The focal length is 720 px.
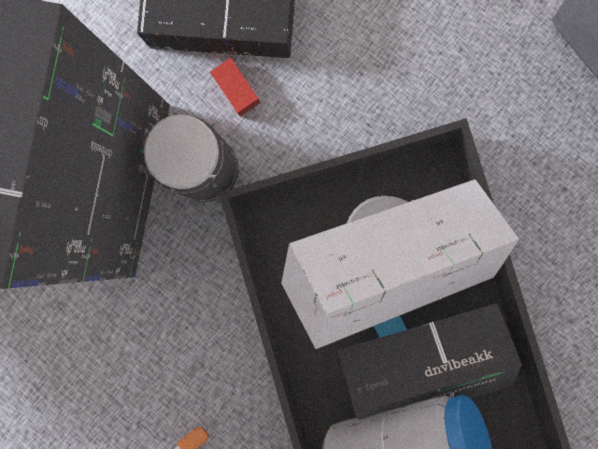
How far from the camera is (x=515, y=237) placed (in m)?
0.677

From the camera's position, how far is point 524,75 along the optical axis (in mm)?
797

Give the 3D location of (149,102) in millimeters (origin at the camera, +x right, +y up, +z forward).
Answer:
(-152, 124, 736)

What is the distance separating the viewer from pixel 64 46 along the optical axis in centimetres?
51.0

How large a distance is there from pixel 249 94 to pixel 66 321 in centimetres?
32.5

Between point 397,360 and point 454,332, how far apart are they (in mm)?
62

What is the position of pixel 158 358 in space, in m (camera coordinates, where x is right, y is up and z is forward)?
(-0.156, -0.149, 0.802)

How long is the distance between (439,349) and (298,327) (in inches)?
6.58

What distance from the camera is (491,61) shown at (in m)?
0.799

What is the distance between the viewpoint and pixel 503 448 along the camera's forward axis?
2.544 ft

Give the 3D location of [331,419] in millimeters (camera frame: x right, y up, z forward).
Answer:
(35, -212, 786)

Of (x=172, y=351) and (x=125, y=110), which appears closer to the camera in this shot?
(x=125, y=110)

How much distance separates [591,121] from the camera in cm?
79.0

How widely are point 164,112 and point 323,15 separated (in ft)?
0.684

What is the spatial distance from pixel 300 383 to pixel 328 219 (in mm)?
182

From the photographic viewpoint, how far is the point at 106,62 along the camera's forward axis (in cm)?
59.4

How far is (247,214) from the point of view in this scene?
802 mm

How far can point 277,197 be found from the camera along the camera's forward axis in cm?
80.1

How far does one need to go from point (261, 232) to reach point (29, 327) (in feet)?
0.925

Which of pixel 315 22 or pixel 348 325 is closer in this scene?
pixel 348 325

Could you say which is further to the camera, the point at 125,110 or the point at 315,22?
the point at 315,22
